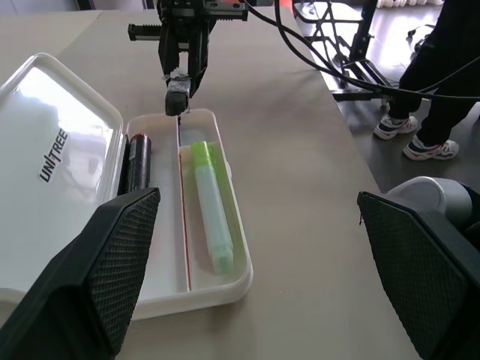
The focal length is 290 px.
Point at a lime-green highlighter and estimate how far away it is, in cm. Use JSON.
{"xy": [217, 232], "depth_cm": 21.0}
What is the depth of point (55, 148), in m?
0.20
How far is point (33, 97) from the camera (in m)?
0.20
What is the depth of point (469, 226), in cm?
30.2
